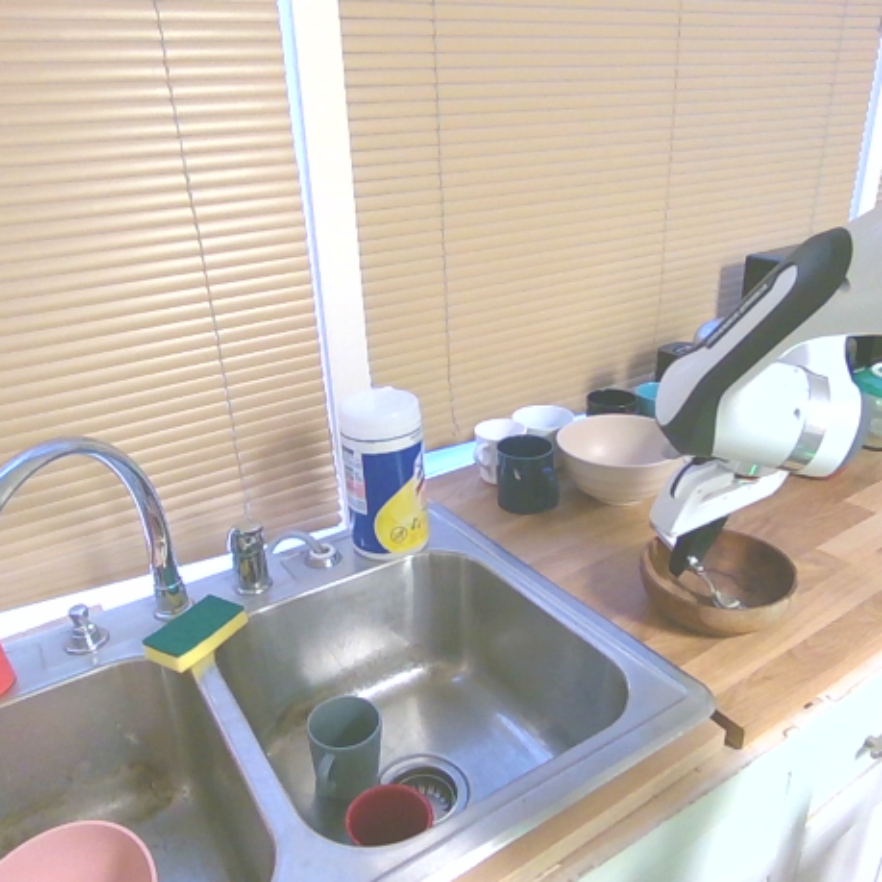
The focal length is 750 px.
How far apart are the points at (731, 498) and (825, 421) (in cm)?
20.0
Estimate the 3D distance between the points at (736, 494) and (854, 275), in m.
0.373
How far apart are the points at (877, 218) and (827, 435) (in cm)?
20.6
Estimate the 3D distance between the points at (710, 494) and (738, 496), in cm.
6.1
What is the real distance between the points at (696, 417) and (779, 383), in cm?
8.0
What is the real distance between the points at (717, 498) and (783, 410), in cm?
18.5
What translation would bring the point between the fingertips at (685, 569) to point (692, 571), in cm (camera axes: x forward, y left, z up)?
-1.2, -0.5, 0.0
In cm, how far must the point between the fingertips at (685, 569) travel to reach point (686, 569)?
1.7
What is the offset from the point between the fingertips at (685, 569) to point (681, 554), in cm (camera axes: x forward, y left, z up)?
-1.7, 1.1, 2.1
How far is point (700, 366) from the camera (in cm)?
64.3
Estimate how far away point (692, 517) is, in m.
0.797
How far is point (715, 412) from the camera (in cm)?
64.1
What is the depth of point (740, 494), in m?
0.834
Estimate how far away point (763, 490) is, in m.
0.865
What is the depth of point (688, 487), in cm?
76.9
